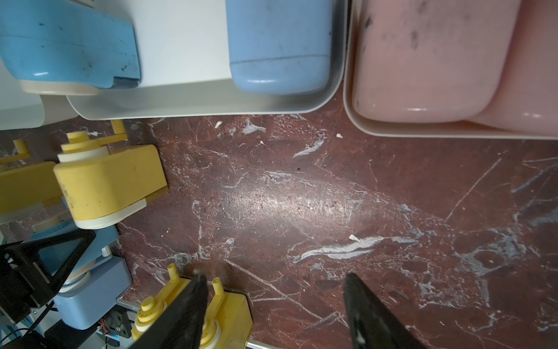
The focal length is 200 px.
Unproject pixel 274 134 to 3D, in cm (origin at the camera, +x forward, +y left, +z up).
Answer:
(19.4, 0.0, 3.5)

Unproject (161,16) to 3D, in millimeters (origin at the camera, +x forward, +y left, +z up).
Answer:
(187, 108, 139)

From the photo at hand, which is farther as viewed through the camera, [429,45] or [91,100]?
[91,100]

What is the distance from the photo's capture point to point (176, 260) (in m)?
0.299

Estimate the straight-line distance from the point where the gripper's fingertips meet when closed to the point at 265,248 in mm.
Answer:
152

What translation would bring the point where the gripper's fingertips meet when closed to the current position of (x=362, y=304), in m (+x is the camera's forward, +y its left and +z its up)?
(-0.018, -0.034, 0.002)

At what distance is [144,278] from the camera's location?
1.115 feet

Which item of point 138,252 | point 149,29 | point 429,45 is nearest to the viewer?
point 429,45

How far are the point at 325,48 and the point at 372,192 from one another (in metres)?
0.135

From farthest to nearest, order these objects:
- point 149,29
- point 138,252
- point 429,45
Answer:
1. point 138,252
2. point 149,29
3. point 429,45

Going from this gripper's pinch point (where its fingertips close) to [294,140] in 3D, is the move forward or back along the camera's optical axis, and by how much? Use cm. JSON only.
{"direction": "forward", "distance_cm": 9.5}

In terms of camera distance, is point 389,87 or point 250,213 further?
point 250,213

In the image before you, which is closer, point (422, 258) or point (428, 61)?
point (428, 61)

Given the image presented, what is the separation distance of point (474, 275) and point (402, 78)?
8.08 inches

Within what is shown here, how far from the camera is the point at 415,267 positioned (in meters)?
0.195

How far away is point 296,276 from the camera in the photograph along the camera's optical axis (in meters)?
0.242

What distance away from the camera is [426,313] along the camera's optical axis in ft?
0.679

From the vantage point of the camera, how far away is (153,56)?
0.204 meters

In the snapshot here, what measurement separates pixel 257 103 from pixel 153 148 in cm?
15.5

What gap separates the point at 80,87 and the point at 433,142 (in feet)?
0.995

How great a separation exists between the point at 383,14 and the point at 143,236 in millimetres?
369

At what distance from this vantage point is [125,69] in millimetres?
195

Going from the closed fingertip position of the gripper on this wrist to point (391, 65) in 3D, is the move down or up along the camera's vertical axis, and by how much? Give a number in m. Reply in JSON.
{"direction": "up", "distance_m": 0.094}

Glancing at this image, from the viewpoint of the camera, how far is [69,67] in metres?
0.155

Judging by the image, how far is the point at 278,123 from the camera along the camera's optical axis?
0.622ft

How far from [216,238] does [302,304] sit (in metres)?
0.137

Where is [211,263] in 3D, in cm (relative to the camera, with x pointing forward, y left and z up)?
(27.8, 9.0, -12.1)
